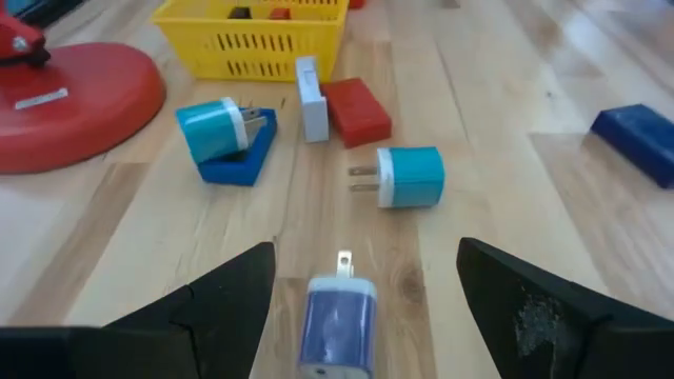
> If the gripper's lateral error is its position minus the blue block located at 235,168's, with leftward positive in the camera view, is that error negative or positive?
Negative.
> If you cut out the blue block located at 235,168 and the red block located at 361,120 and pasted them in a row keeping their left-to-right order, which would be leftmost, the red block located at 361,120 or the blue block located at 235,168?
The blue block.
